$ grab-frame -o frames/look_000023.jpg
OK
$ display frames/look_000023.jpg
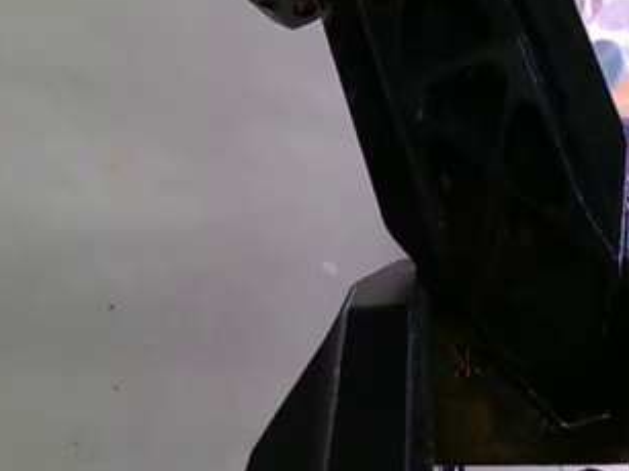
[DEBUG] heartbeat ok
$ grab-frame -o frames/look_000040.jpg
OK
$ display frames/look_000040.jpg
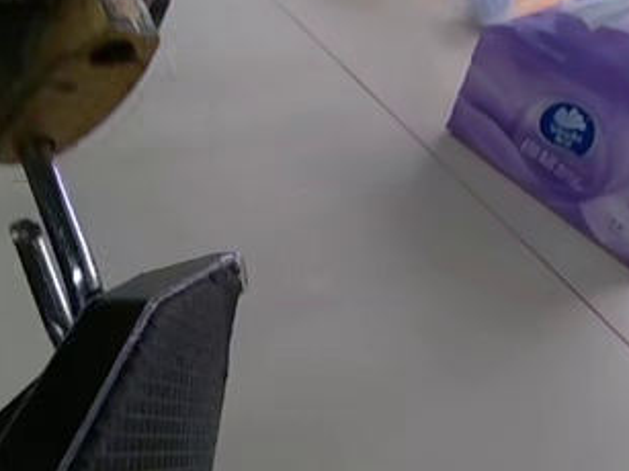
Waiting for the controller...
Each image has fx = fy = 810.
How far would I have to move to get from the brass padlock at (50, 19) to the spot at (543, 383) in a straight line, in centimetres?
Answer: 22.2
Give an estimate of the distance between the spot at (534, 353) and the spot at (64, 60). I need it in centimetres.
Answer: 22.6
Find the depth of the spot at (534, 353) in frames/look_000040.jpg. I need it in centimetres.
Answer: 28.9
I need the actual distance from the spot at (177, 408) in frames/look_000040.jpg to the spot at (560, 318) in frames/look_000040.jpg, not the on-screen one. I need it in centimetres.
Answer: 25.3
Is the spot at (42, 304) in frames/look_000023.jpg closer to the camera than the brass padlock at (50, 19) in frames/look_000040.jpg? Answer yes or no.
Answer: no
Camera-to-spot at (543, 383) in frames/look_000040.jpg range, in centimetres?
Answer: 27.7
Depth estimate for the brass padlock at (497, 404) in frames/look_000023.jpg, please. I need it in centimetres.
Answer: 8.7
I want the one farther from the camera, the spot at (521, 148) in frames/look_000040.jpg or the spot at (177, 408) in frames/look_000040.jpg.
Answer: spot at (521, 148) in frames/look_000040.jpg
